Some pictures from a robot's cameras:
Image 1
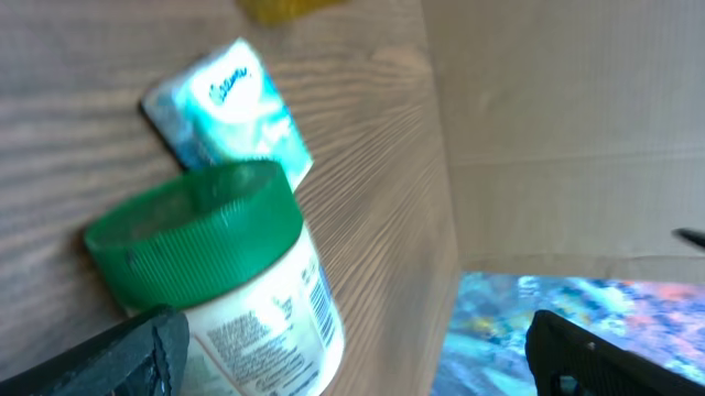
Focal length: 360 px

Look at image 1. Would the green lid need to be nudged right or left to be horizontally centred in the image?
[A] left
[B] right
[B]
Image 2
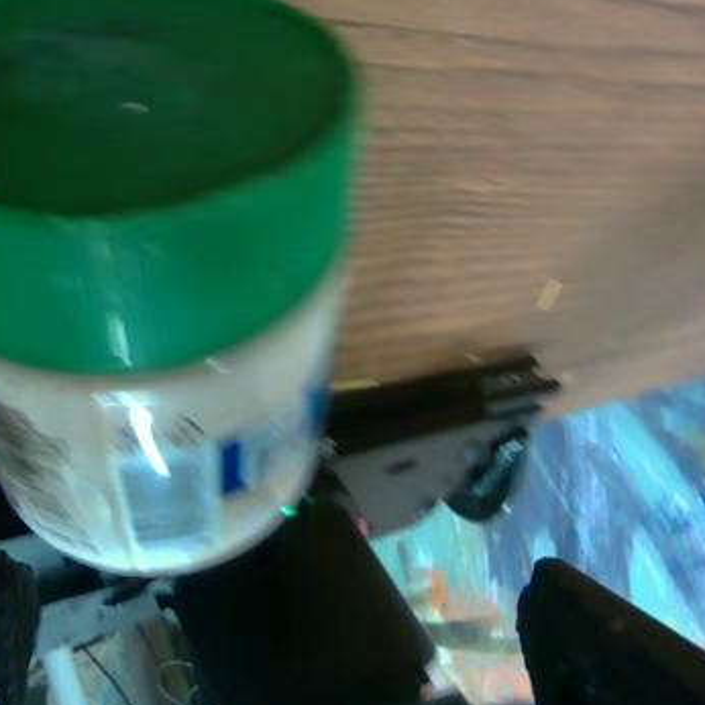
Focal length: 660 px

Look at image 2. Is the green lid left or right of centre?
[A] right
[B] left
[B]
